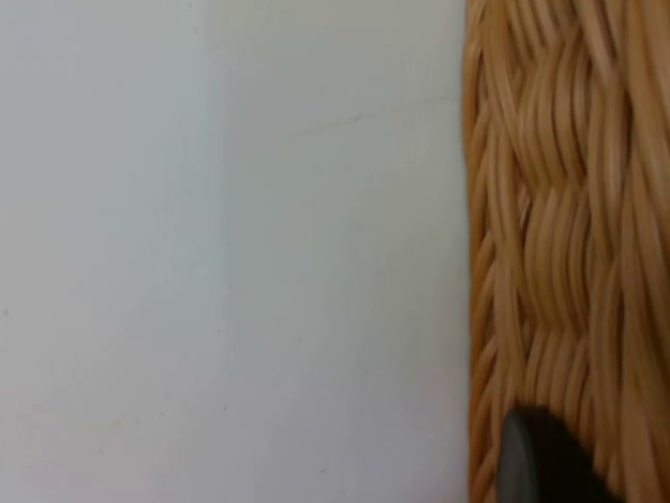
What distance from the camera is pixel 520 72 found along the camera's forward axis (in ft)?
0.458

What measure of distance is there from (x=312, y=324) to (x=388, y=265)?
0.023m

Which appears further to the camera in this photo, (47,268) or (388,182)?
(388,182)

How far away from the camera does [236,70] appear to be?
13.1 centimetres

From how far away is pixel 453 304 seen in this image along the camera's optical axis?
0.521 feet

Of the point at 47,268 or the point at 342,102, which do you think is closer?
the point at 47,268

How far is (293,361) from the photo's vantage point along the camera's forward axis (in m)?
0.137

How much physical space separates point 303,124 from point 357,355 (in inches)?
2.01

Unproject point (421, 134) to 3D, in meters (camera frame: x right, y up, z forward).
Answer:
(0.020, 0.027, 0.153)

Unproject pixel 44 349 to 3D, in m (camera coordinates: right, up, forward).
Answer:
(-0.050, -0.017, 0.114)

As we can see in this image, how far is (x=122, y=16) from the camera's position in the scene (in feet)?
0.396

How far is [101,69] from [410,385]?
9.3 centimetres

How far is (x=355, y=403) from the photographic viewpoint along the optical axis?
144mm

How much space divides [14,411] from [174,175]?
0.049m

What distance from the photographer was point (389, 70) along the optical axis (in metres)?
0.149

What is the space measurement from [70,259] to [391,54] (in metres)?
0.082

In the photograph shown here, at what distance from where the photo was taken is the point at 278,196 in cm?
13.6

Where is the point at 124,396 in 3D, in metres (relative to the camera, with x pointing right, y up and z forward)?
(-0.038, -0.026, 0.120)

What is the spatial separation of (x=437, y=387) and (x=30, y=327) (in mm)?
90

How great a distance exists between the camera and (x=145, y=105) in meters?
0.123

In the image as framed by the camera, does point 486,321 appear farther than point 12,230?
Yes
